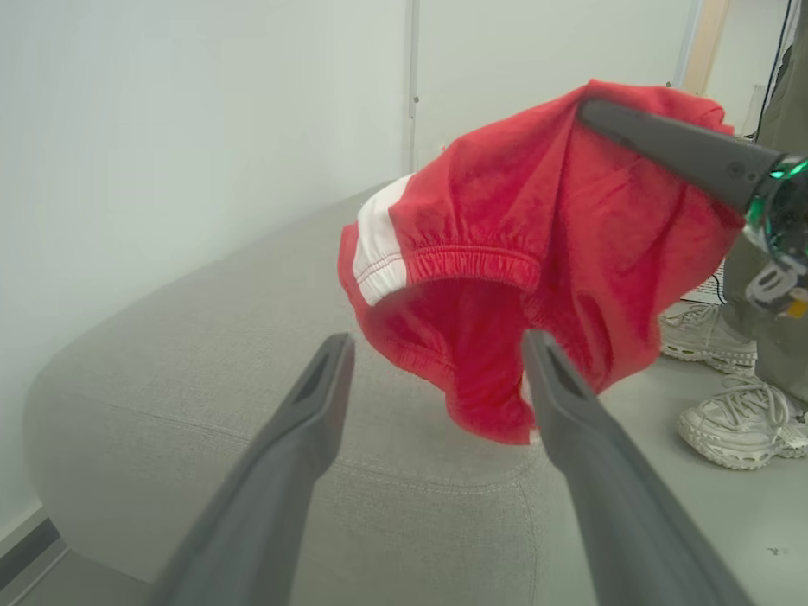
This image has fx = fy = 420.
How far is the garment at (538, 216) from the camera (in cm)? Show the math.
Physical size: about 13.6 cm
Edge pixels: (482, 128), (637, 370)
Size in the image = sqrt((637 - 482)^2 + (370 - 128)^2) = 287 px
Depth = focal length * physical size / size in the image = 420 * 13.6 / 287 = 19.9 cm
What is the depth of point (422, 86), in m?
1.592
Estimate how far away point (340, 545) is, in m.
0.334
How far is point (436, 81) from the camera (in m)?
1.574
